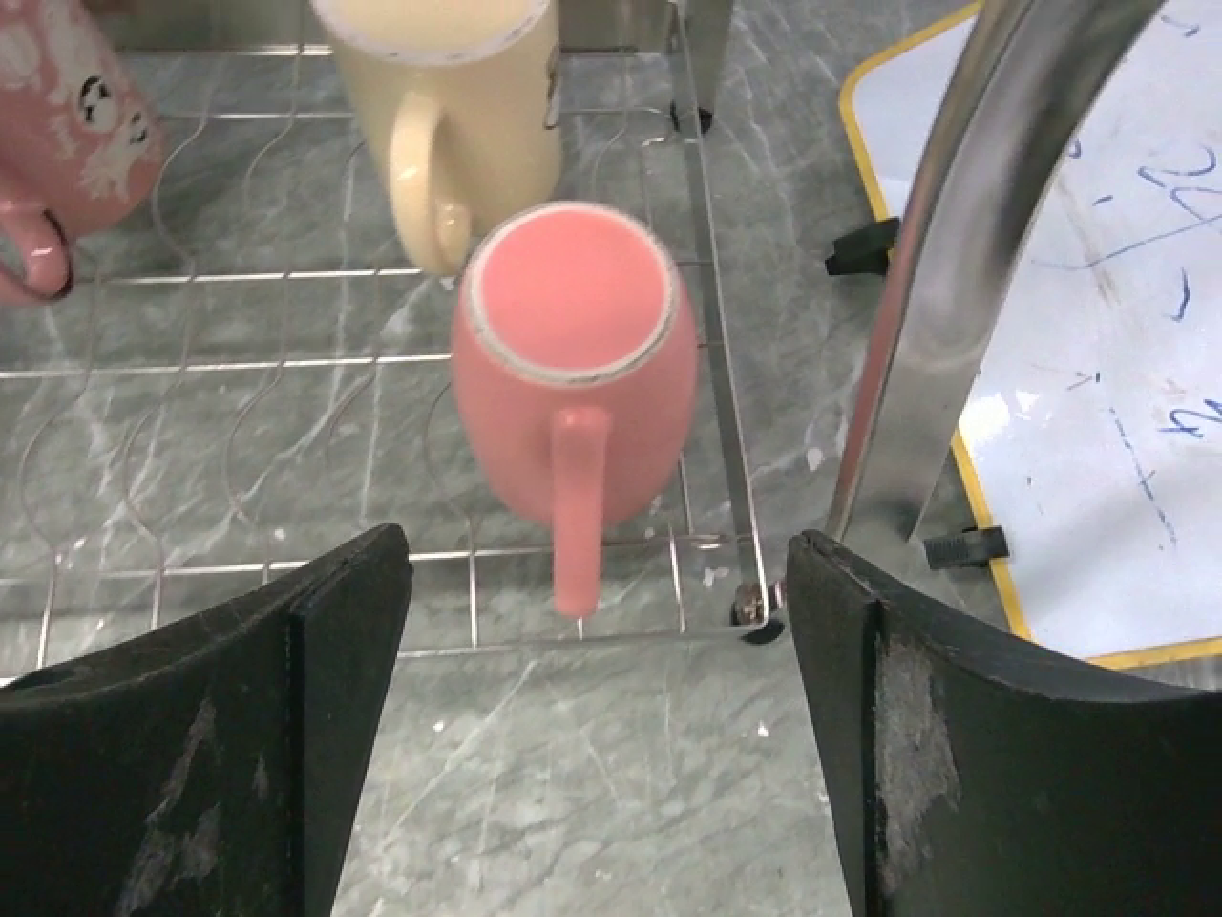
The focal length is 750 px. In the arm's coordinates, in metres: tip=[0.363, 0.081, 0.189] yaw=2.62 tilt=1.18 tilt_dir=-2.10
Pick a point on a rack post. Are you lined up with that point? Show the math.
Rack post: at (965, 287)
Where the gripper would land, going straight down: (607, 618)
Gap right in the image ~ 0.062 m
Gap up in the image ~ 0.039 m
Image right, in the arm's axes = (cos(yaw), sin(yaw)) = (cos(2.62), sin(2.62)) = (-0.867, 0.498)
Image up, in the arm's axes = (-sin(yaw), cos(yaw)) = (-0.498, -0.867)
Move = gap right * image right + gap up * image up = 0.062 * (-0.867, 0.498) + 0.039 * (-0.498, -0.867) = (-0.073, -0.003) m
Target = tip + move = (0.363, 0.081) + (-0.073, -0.003) = (0.290, 0.078) m
Length of the move = sqrt((-0.073)**2 + (-0.003)**2) = 0.073 m
Lined up (within 0.02 m)? 0.073 >= 0.02, so no
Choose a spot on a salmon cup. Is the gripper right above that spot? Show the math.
Salmon cup: at (573, 354)
Where the gripper would land, going straight down: (607, 618)
Gap right in the image ~ -0.009 m
Gap up in the image ~ 0.055 m
Image right, in the arm's axes = (cos(yaw), sin(yaw)) = (cos(2.62), sin(2.62)) = (-0.867, 0.498)
Image up, in the arm's axes = (-sin(yaw), cos(yaw)) = (-0.498, -0.867)
Move = gap right * image right + gap up * image up = -0.009 * (-0.867, 0.498) + 0.055 * (-0.498, -0.867) = (-0.020, -0.052) m
Target = tip + move = (0.363, 0.081) + (-0.020, -0.052) = (0.343, 0.029) m
Length of the move = sqrt((-0.020)**2 + (-0.052)**2) = 0.056 m
Lined up (within 0.02 m)? 0.056 >= 0.02, so no
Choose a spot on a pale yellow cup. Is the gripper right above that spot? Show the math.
Pale yellow cup: at (449, 77)
Where the gripper would land, going straight down: (607, 618)
Gap right in the image ~ -0.052 m
Gap up in the image ~ 0.157 m
Image right, in the arm's axes = (cos(yaw), sin(yaw)) = (cos(2.62), sin(2.62)) = (-0.867, 0.498)
Image up, in the arm's axes = (-sin(yaw), cos(yaw)) = (-0.498, -0.867)
Move = gap right * image right + gap up * image up = -0.052 * (-0.867, 0.498) + 0.157 * (-0.498, -0.867) = (-0.033, -0.162) m
Target = tip + move = (0.363, 0.081) + (-0.033, -0.162) = (0.330, -0.081) m
Length of the move = sqrt((-0.033)**2 + (-0.162)**2) = 0.165 m
Lined up (within 0.02 m)? 0.165 >= 0.02, so no
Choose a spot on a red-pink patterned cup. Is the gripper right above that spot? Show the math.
Red-pink patterned cup: at (58, 115)
Where the gripper would land, going straight down: (607, 618)
Gap right in the image ~ -0.197 m
Gap up in the image ~ 0.164 m
Image right, in the arm's axes = (cos(yaw), sin(yaw)) = (cos(2.62), sin(2.62)) = (-0.867, 0.498)
Image up, in the arm's axes = (-sin(yaw), cos(yaw)) = (-0.498, -0.867)
Move = gap right * image right + gap up * image up = -0.197 * (-0.867, 0.498) + 0.164 * (-0.498, -0.867) = (0.089, -0.240) m
Target = tip + move = (0.363, 0.081) + (0.089, -0.240) = (0.452, -0.159) m
Length of the move = sqrt(0.089**2 + (-0.240)**2) = 0.256 m
Lined up (within 0.02 m)? 0.256 >= 0.02, so no
